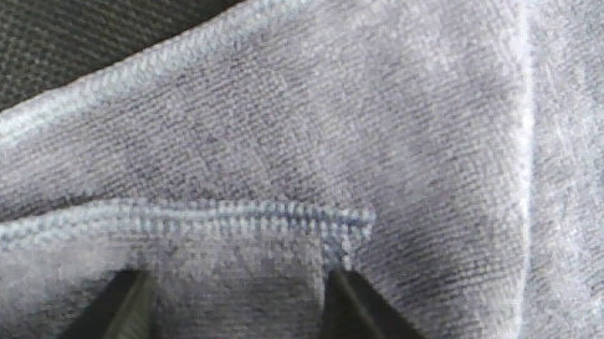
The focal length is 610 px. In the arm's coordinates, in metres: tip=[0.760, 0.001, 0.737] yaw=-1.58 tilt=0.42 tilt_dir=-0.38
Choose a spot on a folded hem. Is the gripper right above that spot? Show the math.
Folded hem: pixel (216, 216)
Spot straight below the gripper: (234, 309)
Offset right in the image ≈ -0.004 m
Offset up in the image ≈ 0.019 m
Image right, in the arm's axes = (cos(yaw), sin(yaw)) = (cos(-1.58), sin(-1.58)) = (-0.009, -1.000)
Image up, in the arm's axes = (-sin(yaw), cos(yaw)) = (1.000, -0.009)
Move = offset right * image right + offset up * image up = -0.004 * (-0.009, -1.000) + 0.019 * (1.000, -0.009) = (0.019, 0.004) m
Goal = tip + move = (0.760, 0.001) + (0.019, 0.004) = (0.779, 0.005) m
Length of the move = sqrt(0.019^2 + 0.004^2) = 0.019 m
Lined up (within 0.02 m)? 0.019 < 0.02, so yes
